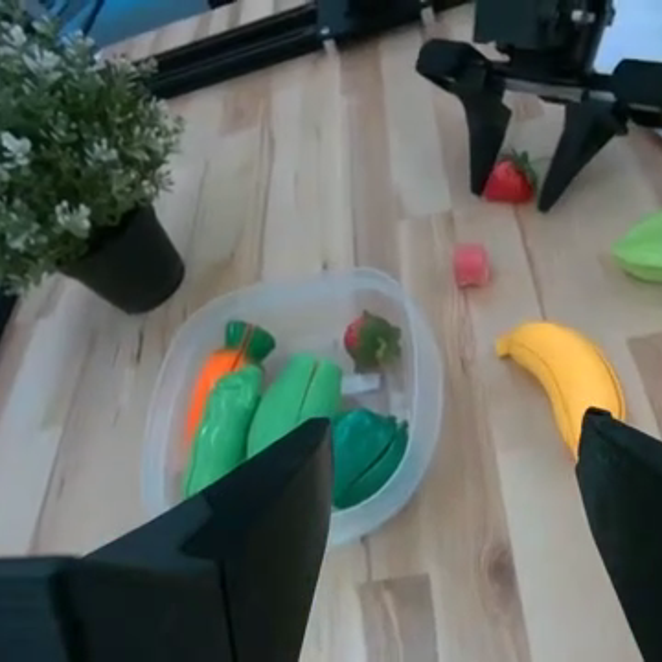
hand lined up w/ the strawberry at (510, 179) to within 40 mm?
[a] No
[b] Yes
a
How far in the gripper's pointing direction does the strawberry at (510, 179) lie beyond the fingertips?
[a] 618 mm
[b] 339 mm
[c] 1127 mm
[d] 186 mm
b
